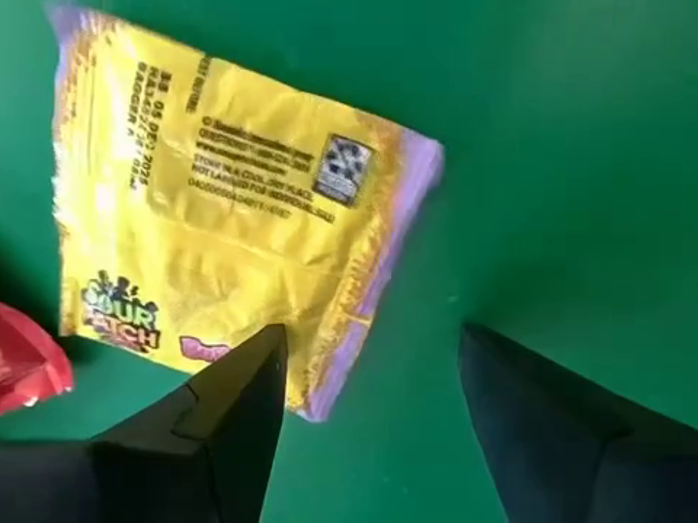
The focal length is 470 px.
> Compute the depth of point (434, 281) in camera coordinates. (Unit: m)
0.106 meters
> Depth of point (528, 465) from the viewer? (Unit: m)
0.077 meters
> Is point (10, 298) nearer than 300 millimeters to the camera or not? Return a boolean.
True
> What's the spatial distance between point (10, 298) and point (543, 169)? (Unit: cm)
13.8 centimeters
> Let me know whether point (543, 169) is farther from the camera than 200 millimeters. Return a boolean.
False
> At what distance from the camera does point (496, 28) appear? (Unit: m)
0.083 meters
